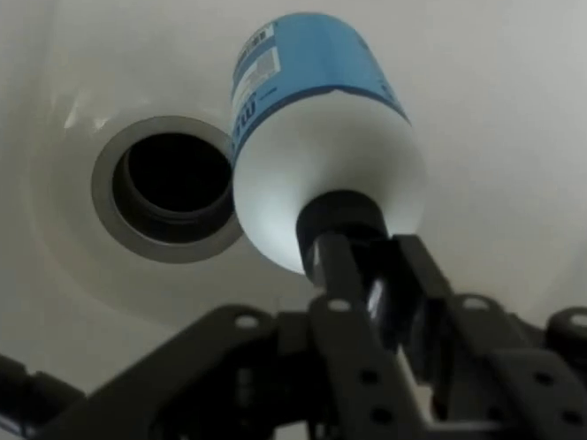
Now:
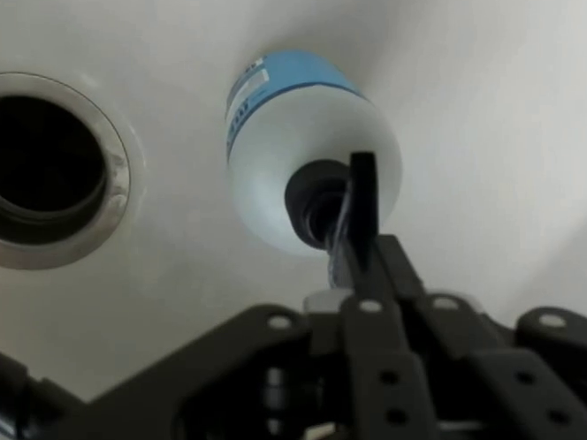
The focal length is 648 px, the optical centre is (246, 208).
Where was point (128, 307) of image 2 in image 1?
[263, 281]
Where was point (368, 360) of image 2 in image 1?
on the gripper
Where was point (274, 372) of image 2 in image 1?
on the gripper
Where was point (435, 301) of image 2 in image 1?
on the gripper
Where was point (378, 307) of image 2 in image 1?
on the gripper
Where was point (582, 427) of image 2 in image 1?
on the gripper
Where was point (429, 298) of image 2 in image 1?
on the gripper
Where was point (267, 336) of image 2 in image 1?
on the gripper
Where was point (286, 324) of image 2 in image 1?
on the gripper
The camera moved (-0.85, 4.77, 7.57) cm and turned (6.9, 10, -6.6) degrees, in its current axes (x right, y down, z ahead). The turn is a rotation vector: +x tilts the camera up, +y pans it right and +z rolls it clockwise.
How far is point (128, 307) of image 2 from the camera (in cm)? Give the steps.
Match in image 1: (263, 281)
Lens distortion: small
Corrected for the turn = (263, 281) rotated by (-6.9, -10, 6.6) degrees = (135, 358)
Disparity in y = 358 - 307 = 51 px
Pixels from centre = 358 - 208 = 150 px
Depth = (focal length * move down - pixels from centre * move ahead) / disparity = (648 * 4.77 - 150 * 7.57) / 51 = (3090.96 - 1135.5) / 51 = 1955.46 / 51 = 38.3 cm
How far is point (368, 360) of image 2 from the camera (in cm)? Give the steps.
Match in image 1: it moves with the camera, so can't triangulate
Depth by eye ≈ 10.1 cm
